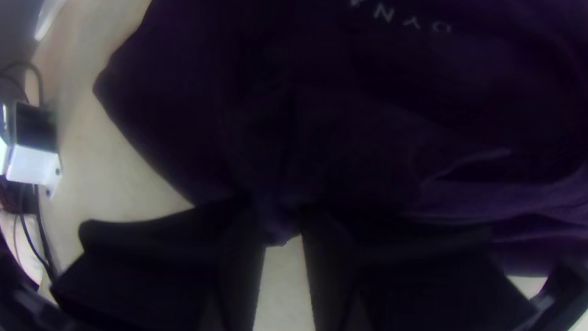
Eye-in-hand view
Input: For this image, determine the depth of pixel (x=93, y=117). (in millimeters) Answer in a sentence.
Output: From the viewpoint of this photo, pixel (x=93, y=117) is 173 mm away.
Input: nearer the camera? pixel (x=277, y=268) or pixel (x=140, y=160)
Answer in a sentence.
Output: Between pixel (x=140, y=160) and pixel (x=277, y=268), the nearer to the camera turns out to be pixel (x=277, y=268).
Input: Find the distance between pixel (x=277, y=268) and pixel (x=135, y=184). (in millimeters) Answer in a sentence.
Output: The real-world distance between pixel (x=277, y=268) and pixel (x=135, y=184) is approximately 107 mm.
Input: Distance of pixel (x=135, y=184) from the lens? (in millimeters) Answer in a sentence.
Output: Measured from the camera, pixel (x=135, y=184) is 152 mm away.
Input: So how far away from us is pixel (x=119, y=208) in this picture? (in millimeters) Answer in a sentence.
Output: In camera coordinates, pixel (x=119, y=208) has a depth of 156 mm.
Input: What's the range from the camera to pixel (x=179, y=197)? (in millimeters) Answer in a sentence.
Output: Pixel (x=179, y=197) lies at roughly 137 mm from the camera.
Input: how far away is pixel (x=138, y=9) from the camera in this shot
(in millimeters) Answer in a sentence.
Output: From where the picture was taken, pixel (x=138, y=9) is about 169 mm away.
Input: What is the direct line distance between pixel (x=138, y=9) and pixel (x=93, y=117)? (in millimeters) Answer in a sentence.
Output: Pixel (x=93, y=117) lies at a distance from pixel (x=138, y=9) of about 104 mm.
